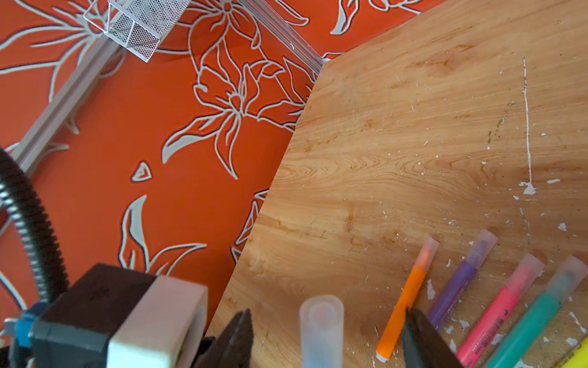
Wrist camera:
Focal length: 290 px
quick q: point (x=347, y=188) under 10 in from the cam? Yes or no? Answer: no
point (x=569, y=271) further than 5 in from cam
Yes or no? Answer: yes
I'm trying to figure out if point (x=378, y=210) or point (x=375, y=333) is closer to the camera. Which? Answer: Point (x=375, y=333) is in front.
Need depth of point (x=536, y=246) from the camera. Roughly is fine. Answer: 10 in or so.
